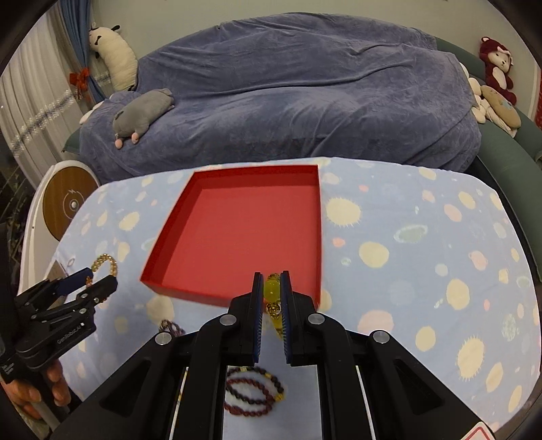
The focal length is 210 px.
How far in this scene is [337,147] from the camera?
793 millimetres

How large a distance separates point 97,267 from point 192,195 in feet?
0.777

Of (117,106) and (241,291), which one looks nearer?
(241,291)

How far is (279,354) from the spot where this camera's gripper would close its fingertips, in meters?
0.145

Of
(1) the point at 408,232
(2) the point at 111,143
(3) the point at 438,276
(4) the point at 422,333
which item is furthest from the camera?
(2) the point at 111,143

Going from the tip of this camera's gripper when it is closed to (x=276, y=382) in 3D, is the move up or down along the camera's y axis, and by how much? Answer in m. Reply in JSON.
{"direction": "down", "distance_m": 0.143}

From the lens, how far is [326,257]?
0.291 m

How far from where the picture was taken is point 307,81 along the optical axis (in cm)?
91.4

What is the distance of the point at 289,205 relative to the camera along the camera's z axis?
361 mm

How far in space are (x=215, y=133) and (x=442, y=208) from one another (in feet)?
2.751

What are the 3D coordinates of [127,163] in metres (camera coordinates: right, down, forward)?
(-0.782, -0.350, 0.903)

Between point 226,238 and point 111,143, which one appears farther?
point 111,143

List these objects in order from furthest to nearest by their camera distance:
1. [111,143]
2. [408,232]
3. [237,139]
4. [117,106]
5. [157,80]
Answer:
[157,80], [117,106], [111,143], [237,139], [408,232]

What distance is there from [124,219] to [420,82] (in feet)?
4.564

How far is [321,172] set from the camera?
40.5 centimetres

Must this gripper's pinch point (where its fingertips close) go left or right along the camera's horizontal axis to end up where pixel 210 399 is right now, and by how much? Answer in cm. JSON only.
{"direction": "left", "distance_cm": 1.6}

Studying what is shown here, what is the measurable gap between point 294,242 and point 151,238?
0.274 metres

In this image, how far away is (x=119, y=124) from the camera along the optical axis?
799 mm

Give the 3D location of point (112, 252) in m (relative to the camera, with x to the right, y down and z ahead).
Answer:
(-0.341, 0.053, 0.353)

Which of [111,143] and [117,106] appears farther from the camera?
[117,106]

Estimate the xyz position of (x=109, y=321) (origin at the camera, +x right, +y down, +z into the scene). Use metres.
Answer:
(-0.286, 0.165, 0.257)

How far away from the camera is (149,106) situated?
87.6 cm

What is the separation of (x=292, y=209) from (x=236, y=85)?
3.388 feet

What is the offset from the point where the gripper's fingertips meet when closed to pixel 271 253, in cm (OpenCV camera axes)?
(-0.2, 0.1, 17.9)

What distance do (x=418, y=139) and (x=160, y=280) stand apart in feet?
3.307

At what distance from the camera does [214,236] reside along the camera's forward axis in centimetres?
34.3

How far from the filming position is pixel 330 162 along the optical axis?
42.2 centimetres
